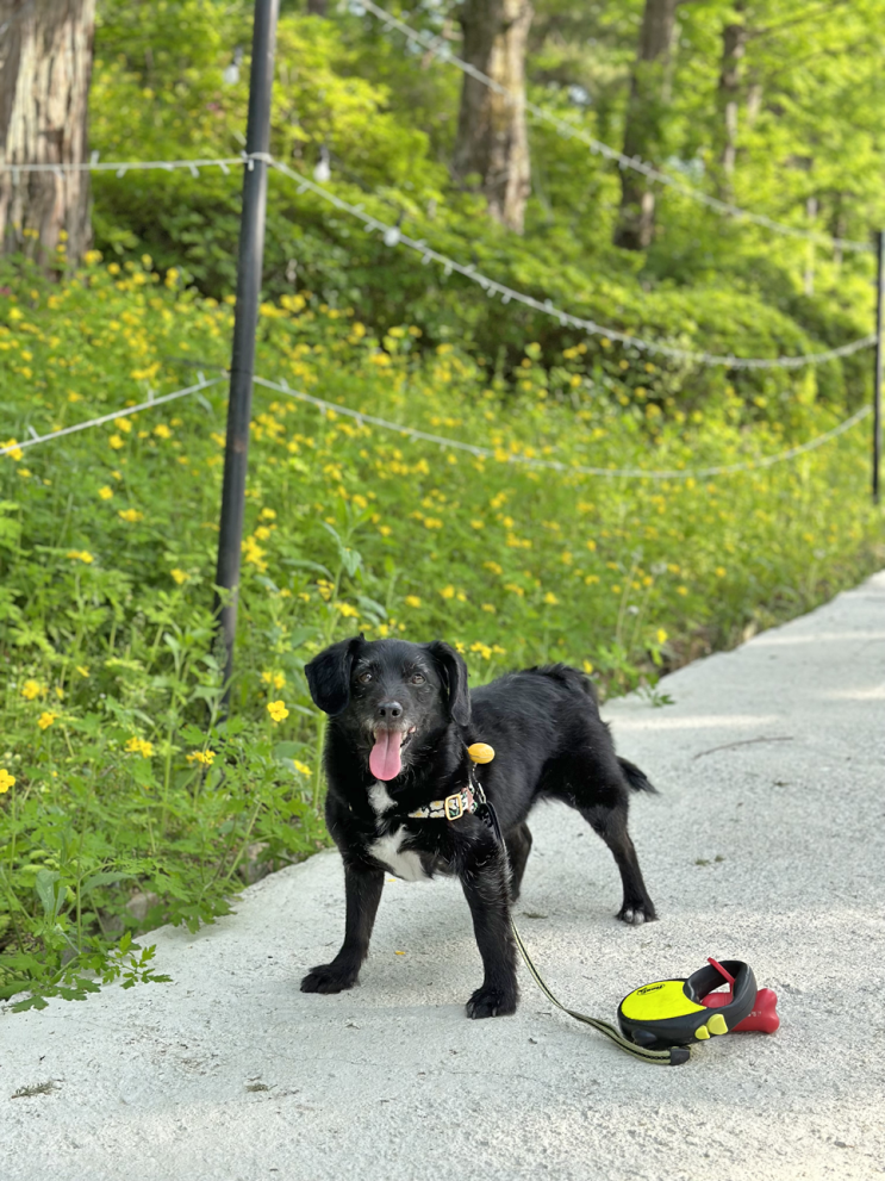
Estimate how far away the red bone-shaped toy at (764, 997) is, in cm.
273.2
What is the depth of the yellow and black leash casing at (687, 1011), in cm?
263.7
